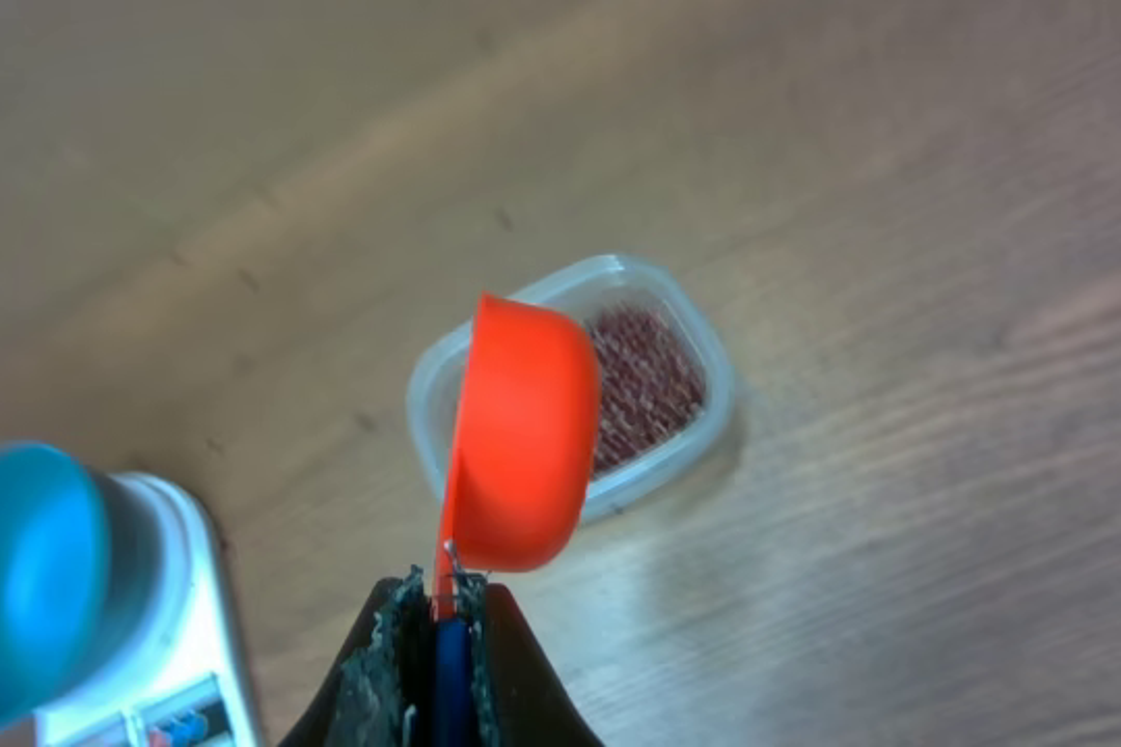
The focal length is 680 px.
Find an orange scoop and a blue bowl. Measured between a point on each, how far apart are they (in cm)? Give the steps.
Orange scoop: at (526, 418), depth ≈ 12.6 cm
Blue bowl: at (19, 613), depth ≈ 46.1 cm
Gap across the image ≈ 35.6 cm
Depth gap = 46.1 − 12.6 = 33.5 cm
Distance = √(gap across the image² + depth gap²) = √(35.6² + 33.5²) = 48.9 cm
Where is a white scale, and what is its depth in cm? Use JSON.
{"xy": [162, 698], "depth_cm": 42.6}
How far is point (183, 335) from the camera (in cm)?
55.5
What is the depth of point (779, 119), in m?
0.430
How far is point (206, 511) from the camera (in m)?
0.486
